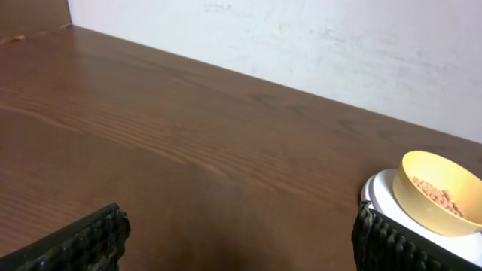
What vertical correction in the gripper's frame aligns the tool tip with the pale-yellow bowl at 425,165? down 123 mm
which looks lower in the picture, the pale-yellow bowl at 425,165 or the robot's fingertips the robot's fingertips
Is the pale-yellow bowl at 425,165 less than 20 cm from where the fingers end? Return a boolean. false
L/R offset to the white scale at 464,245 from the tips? right 267 mm
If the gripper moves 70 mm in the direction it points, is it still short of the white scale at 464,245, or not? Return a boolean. true
